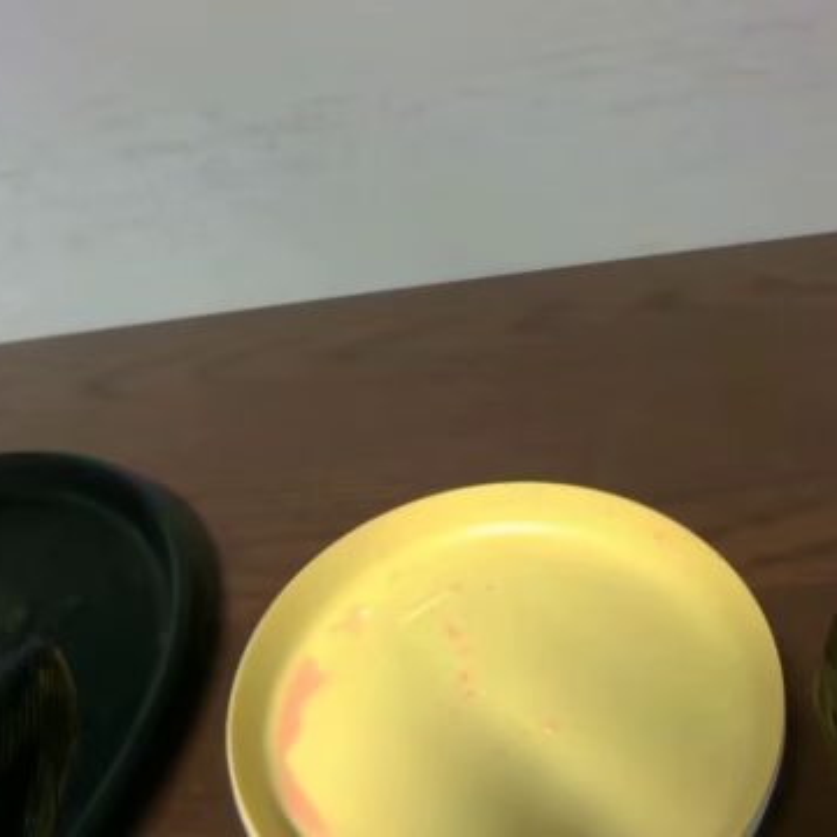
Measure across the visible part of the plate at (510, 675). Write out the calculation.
Real size ≈ 18.8 cm
Edge pixels: (242, 660), (777, 660)
Size in pixels = 777 − 242 = 535 px
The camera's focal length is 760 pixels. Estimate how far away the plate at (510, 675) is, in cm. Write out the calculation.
Distance = focal length × real size / size in pixels = 760 × 18.8 / 535 = 26.7 cm
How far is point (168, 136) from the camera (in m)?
0.569
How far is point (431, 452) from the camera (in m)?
0.421
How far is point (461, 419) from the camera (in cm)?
44.3
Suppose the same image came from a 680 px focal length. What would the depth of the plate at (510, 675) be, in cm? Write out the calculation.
Distance = focal length × real size / size in pixels = 680 × 18.8 / 535 = 23.9 cm
